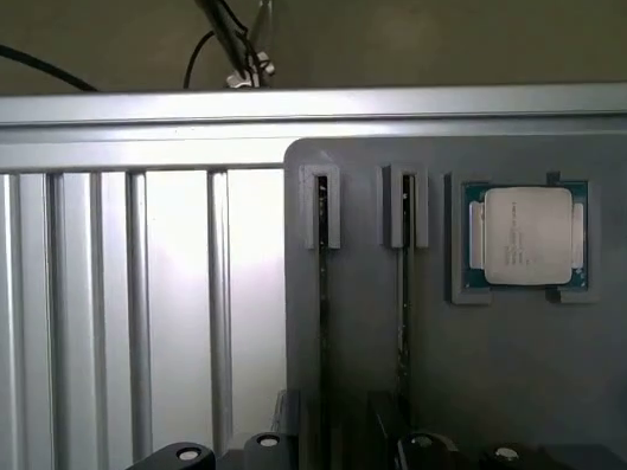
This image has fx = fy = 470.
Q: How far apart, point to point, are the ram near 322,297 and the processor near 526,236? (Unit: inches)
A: 3.6 inches
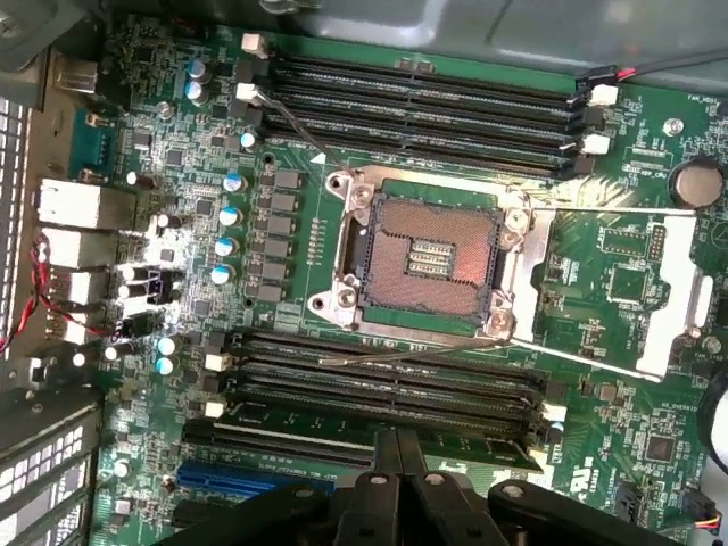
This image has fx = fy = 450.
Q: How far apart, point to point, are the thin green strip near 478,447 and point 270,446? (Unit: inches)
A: 3.7 inches
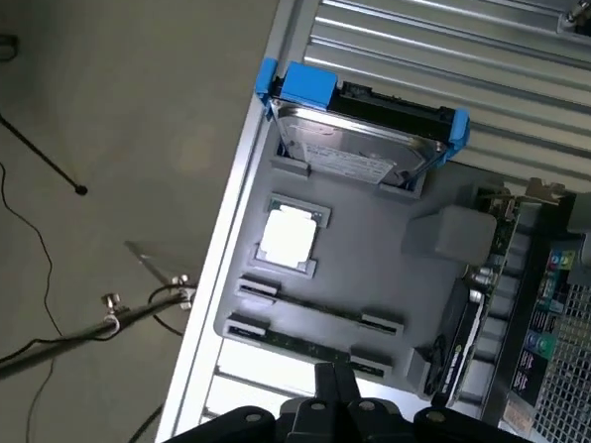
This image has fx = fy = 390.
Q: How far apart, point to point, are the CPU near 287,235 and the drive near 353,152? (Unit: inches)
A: 4.5 inches
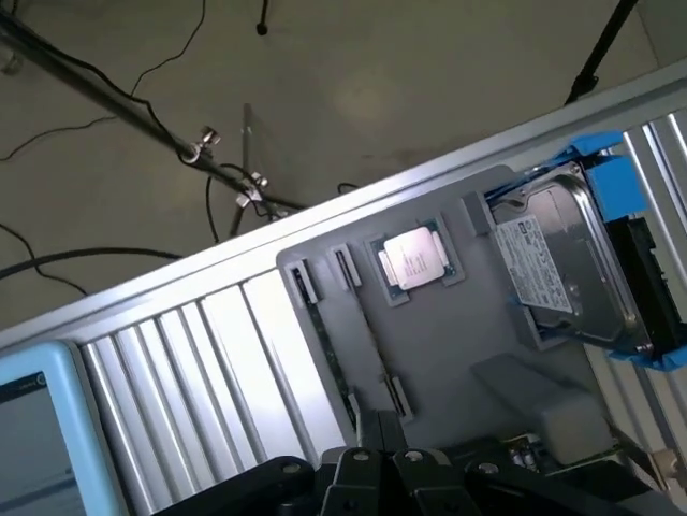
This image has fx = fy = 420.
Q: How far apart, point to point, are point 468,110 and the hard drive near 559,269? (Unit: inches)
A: 43.3 inches
